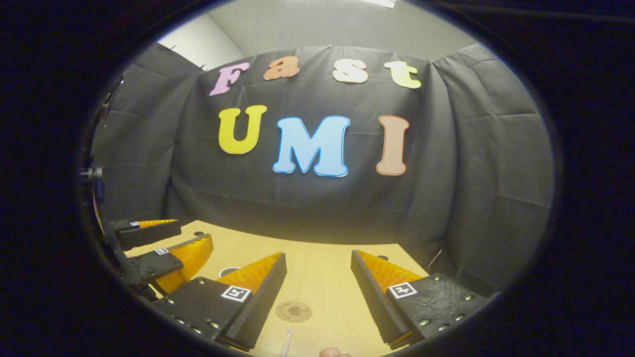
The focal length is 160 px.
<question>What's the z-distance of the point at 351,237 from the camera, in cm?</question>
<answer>71.5</answer>
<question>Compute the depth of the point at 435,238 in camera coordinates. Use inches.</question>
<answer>24.5</answer>
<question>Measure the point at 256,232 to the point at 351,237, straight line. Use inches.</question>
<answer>19.8</answer>
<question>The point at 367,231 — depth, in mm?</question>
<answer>702</answer>
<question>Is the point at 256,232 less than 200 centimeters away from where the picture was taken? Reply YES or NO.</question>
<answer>YES</answer>
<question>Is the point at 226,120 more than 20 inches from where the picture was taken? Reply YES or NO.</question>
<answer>YES</answer>
